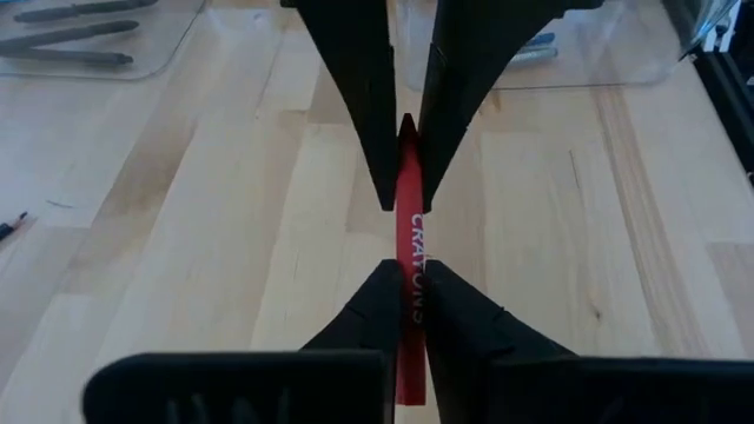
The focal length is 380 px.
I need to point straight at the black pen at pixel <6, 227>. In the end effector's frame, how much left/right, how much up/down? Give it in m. Left 0.284 m and down 0.047 m
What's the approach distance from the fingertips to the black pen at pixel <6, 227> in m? 0.159 m
